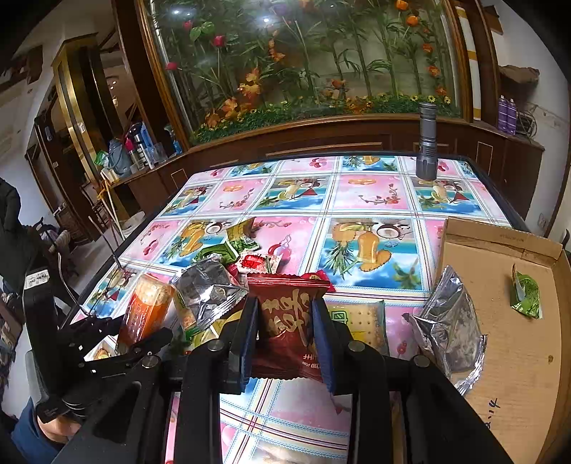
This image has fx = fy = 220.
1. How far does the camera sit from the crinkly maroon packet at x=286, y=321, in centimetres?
Maybe 10.2 centimetres.
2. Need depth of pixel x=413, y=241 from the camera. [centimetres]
It's about 25.6 centimetres away.
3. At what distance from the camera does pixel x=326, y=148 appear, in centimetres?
Estimated at 116.7 centimetres.
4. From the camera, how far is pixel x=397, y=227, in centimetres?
Estimated at 28.3 centimetres.
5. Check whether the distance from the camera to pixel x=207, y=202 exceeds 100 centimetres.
no
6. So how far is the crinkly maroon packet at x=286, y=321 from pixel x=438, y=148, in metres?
About 1.343 metres apart.
